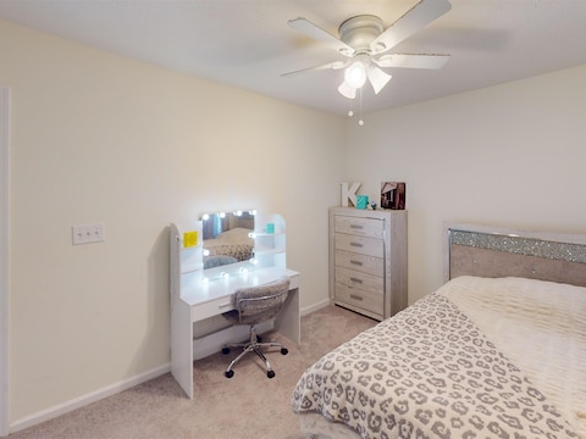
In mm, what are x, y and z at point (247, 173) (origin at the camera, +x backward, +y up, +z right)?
(-2910, 438, -437)

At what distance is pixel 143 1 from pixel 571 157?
10.0ft

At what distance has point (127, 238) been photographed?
224cm

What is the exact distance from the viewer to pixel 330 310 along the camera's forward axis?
363 cm

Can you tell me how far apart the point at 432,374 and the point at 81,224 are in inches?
88.6

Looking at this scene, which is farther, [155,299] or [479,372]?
[155,299]

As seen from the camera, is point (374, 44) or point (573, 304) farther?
point (573, 304)

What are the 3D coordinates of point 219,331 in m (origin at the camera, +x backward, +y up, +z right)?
(-2.77, -1.02, -0.67)

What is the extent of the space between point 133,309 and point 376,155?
2910 millimetres

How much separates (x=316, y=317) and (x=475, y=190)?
2.09m

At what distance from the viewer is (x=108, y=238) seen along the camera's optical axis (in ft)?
7.07

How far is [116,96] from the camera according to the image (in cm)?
215

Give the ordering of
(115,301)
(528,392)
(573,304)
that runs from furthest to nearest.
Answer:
(115,301), (573,304), (528,392)

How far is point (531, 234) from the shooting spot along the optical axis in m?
2.40

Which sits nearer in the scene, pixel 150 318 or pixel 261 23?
pixel 261 23

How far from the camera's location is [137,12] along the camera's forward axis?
162 centimetres

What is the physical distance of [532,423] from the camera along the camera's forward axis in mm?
1069

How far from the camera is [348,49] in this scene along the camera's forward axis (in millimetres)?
1633

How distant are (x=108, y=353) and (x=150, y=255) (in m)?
0.73

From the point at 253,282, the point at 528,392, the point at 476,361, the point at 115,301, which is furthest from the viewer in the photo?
the point at 253,282

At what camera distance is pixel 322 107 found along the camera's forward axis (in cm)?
341

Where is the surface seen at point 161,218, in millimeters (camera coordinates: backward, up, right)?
(-2399, 5, -1032)

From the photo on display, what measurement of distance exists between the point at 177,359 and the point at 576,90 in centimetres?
364
